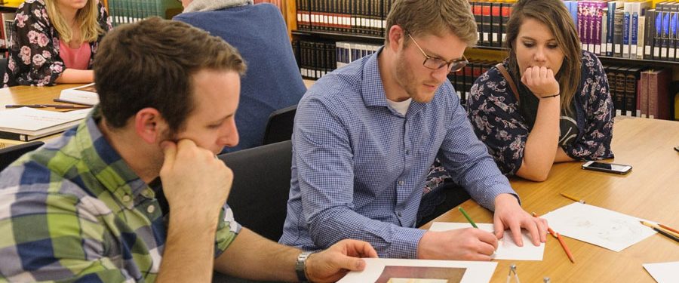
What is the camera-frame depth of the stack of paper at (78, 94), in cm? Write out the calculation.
Opposite edges: (58, 99), (96, 90)
Physical size parallel to the image plane ≈ 15.6 cm
Size in the image = sqrt((96 - 58)^2 + (99 - 90)^2) = 39 px
Focal length ≈ 760 px
Depth = focal length * physical size / size in the image = 760 * 15.6 / 39 = 304.0 cm
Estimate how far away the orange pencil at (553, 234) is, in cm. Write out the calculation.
Opposite edges: (533, 212), (575, 262)
Physical size parallel to the image plane ≈ 14.4 cm
Size in the image = sqrt((575 - 533)^2 + (262 - 212)^2) = 65 px
Depth = focal length * physical size / size in the image = 760 * 14.4 / 65 = 168.4 cm
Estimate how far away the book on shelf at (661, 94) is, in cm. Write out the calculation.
Opposite edges: (660, 70), (659, 118)
Physical size parallel to the image plane ≈ 24.5 cm
Size in the image = sqrt((660 - 659)^2 + (118 - 70)^2) = 48 px
Depth = focal length * physical size / size in the image = 760 * 24.5 / 48 = 387.9 cm
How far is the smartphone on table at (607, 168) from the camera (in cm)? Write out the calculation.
Opposite edges: (583, 164), (631, 170)
Physical size parallel to the image plane ≈ 14.1 cm
Size in the image = sqrt((631 - 583)^2 + (170 - 164)^2) = 48 px
Depth = focal length * physical size / size in the image = 760 * 14.1 / 48 = 223.2 cm
